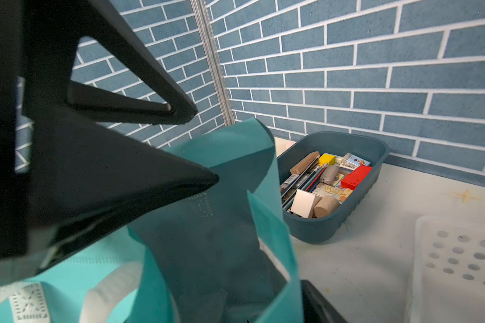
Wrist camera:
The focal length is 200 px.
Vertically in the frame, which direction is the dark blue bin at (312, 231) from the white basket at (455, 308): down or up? Up
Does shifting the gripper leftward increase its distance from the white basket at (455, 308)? Yes
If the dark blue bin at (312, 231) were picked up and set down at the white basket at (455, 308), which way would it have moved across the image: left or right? Right
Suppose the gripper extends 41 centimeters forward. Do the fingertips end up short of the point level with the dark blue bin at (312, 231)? No
